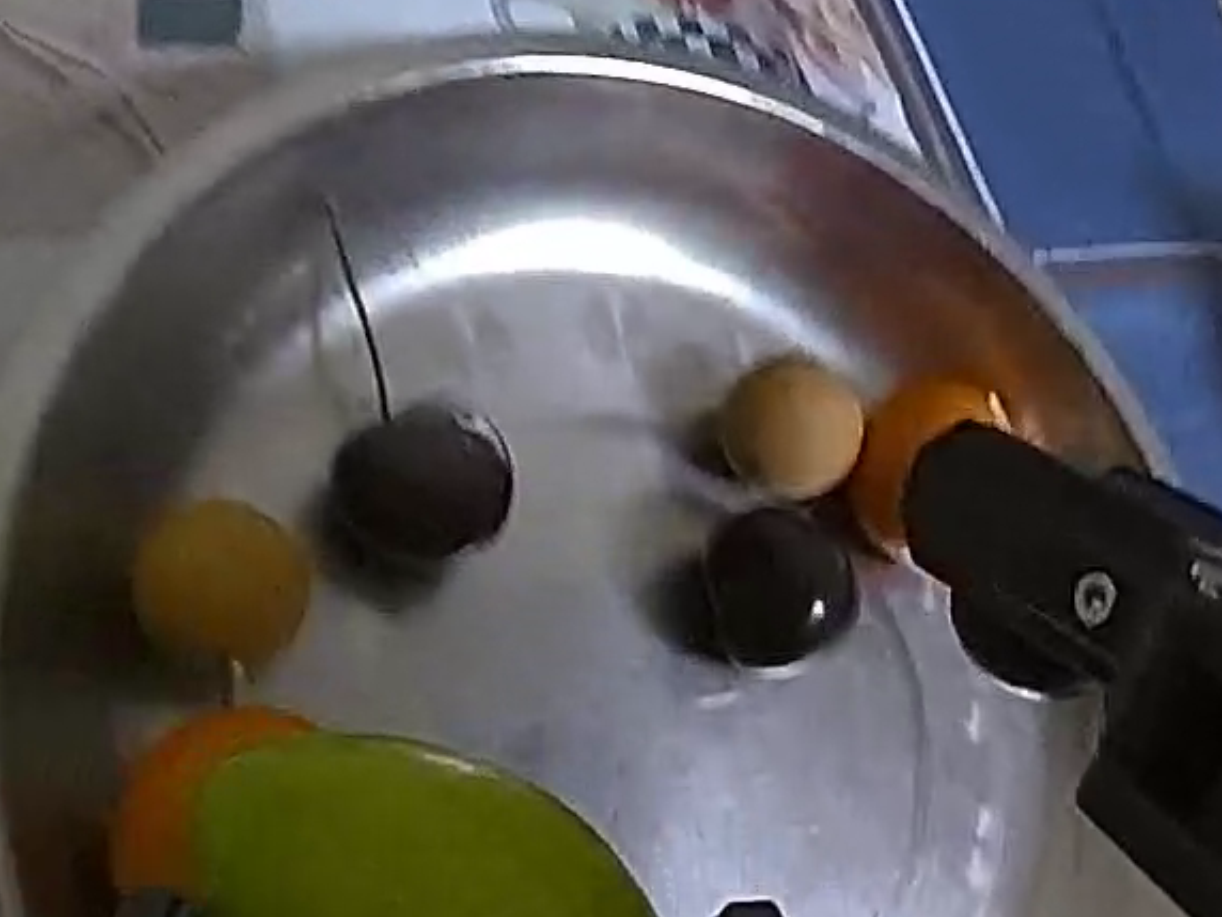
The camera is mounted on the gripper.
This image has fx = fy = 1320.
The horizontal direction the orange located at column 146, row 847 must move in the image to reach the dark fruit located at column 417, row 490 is right.
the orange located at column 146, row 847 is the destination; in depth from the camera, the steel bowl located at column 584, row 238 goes closer
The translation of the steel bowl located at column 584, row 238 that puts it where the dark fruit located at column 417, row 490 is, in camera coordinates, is 30 mm left, 49 mm down and 38 mm back.
